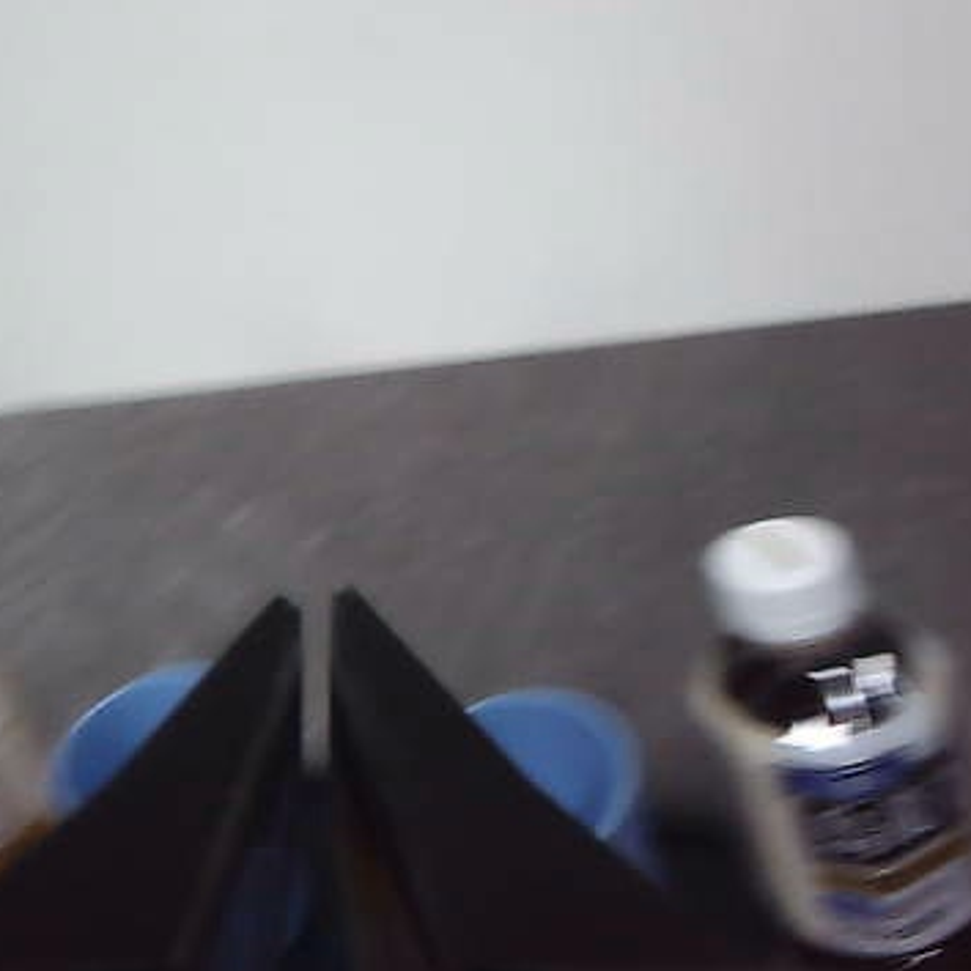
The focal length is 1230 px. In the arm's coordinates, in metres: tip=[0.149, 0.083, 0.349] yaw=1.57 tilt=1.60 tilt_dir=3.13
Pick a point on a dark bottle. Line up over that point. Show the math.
Dark bottle: at (832, 755)
Where the gripper would land: below the image
Offset right in the image ≈ 0.071 m
Offset up in the image ≈ 0.141 m
Image right, in the arm's axes = (cos(yaw), sin(yaw)) = (cos(1.57), sin(1.57)) = (0.001, 1.000)
Image up, in the arm's axes = (-sin(yaw), cos(yaw)) = (-1.000, 0.001)
Move = offset right × image right + offset up × image up = 0.071 × (0.001, 1.000) + 0.141 × (-1.000, 0.001) = (-0.141, 0.071) m
Target = tip + move = (0.149, 0.083) + (-0.141, 0.071) = (0.008, 0.154) m
Distance to move = √((-0.141)² + 0.071²) = 0.158 m
Lined up already (within 0.02 m)? 0.158 ≥ 0.02, so no
